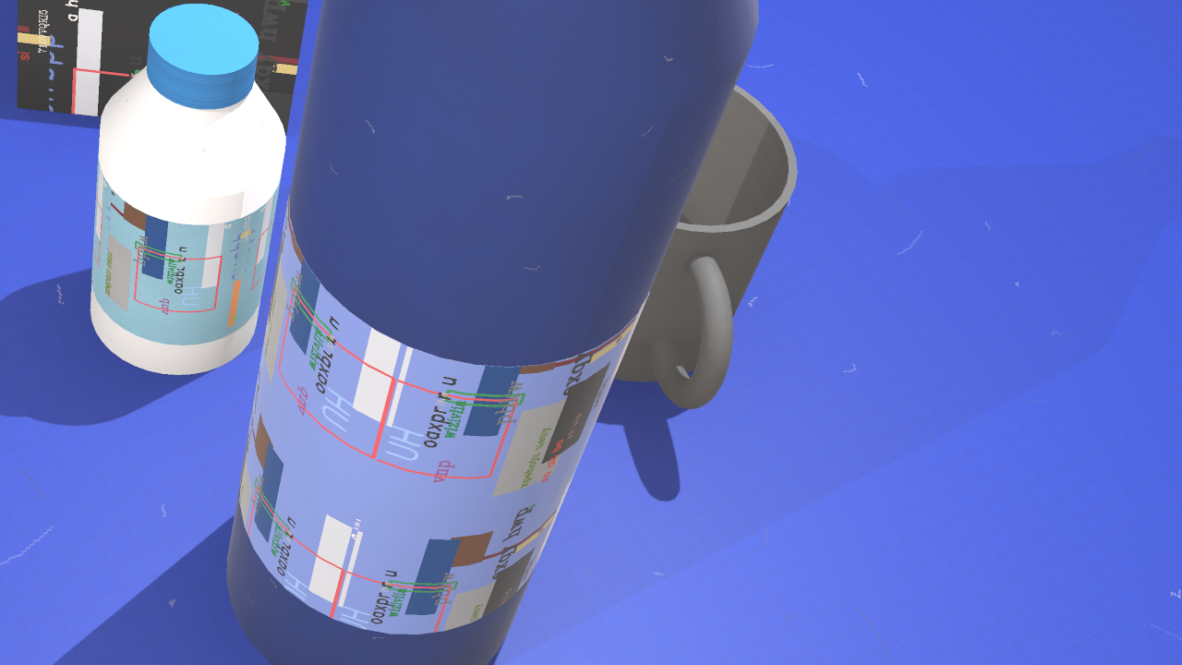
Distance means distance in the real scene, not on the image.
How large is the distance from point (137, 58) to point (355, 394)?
0.821ft

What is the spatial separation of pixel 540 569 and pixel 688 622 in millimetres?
49

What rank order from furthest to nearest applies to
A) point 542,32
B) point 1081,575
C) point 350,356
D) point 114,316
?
point 1081,575 > point 114,316 > point 350,356 > point 542,32

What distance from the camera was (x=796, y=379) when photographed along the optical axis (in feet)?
2.01

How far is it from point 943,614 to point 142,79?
30.3 cm

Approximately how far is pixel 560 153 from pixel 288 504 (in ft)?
0.49

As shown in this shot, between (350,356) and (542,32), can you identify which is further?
(350,356)

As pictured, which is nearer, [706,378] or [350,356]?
[350,356]

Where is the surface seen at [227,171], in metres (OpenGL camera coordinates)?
(-0.104, 0.046, -0.487)

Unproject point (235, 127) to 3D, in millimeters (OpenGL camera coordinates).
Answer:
(-101, 58, -485)

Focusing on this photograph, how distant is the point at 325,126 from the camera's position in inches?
13.93

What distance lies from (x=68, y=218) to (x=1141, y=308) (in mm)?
415

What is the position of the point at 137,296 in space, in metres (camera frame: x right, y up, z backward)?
(-0.138, 0.011, -0.519)

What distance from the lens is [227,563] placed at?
50.2 centimetres

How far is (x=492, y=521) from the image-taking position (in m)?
0.43

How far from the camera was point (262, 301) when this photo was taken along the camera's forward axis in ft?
1.88

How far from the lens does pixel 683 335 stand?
0.58 meters

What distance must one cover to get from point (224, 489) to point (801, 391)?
20.8cm

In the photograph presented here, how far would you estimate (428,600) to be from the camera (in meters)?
0.45

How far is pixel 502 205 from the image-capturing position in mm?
338

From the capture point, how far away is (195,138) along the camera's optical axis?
1.575 ft

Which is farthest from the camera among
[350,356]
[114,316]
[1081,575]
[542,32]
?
[1081,575]
